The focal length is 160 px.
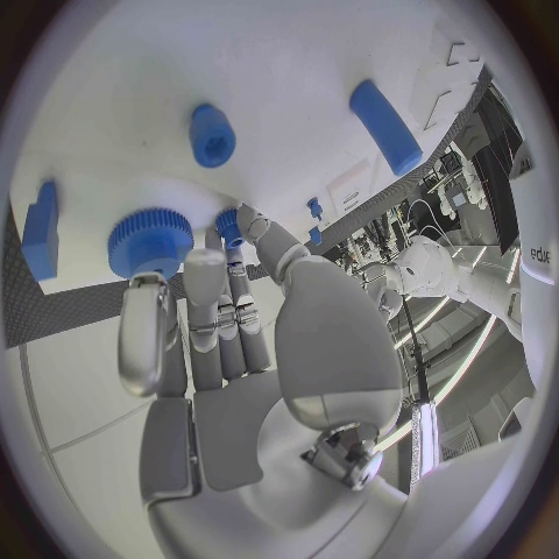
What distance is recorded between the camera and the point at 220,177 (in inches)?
3.19

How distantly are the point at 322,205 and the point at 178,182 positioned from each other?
177mm

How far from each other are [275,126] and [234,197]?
5.5 cm

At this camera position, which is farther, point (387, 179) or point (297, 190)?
point (387, 179)

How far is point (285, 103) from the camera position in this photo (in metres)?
0.049

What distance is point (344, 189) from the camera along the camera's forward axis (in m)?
0.163

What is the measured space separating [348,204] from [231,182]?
0.200 meters

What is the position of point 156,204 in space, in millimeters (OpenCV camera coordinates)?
(-66, -34, 70)

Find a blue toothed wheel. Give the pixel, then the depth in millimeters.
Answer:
(150,242), 73 millimeters

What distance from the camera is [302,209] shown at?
18.0 centimetres

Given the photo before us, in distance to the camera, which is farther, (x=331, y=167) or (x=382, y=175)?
(x=382, y=175)

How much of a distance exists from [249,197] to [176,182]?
2.26 inches

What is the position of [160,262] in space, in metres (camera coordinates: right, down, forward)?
(-0.069, -0.008, 0.081)

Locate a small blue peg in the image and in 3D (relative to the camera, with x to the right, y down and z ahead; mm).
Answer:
(228, 219), at (-35, -37, 115)

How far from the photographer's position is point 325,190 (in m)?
0.161

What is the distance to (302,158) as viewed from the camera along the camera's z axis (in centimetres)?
9.4

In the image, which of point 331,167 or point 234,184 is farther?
point 331,167

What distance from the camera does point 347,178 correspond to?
0.479ft

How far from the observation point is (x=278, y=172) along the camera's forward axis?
3.96 inches
